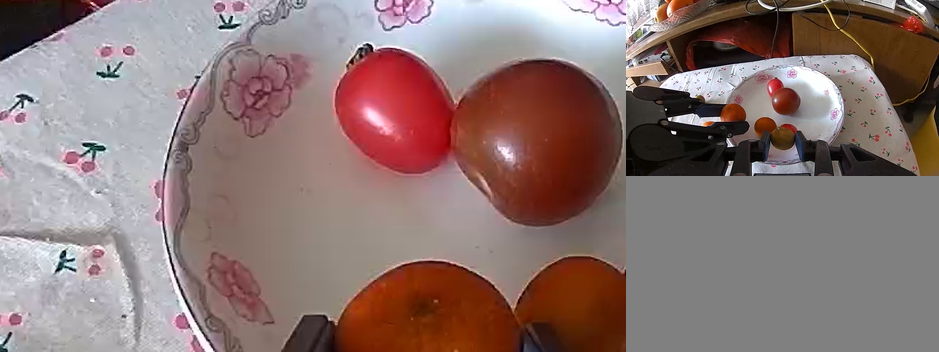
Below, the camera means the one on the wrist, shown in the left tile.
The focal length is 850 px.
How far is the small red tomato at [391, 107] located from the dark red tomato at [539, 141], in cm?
3.9 centimetres
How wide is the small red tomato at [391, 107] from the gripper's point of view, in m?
0.034 metres
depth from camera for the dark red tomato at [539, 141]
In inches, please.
7.5 inches
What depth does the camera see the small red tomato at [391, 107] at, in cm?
20.6 centimetres
